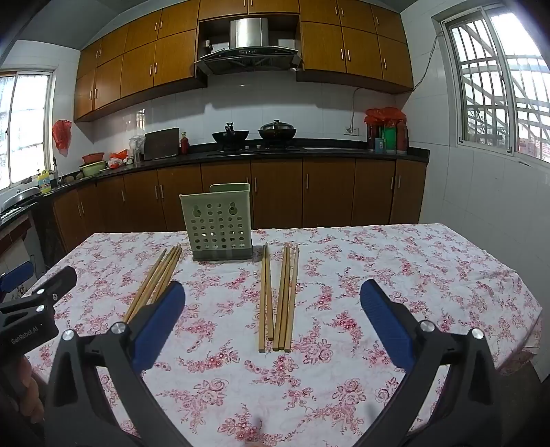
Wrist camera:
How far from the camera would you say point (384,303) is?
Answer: From where the picture was taken, point (384,303) is about 0.08 m away.
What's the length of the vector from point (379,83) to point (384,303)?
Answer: Point (379,83) and point (384,303) are 2.16 m apart.
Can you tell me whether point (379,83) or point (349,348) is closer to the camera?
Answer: Between point (379,83) and point (349,348), the one that comes first in depth is point (349,348).
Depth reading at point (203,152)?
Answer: From where the picture was taken, point (203,152) is about 1.90 m away.
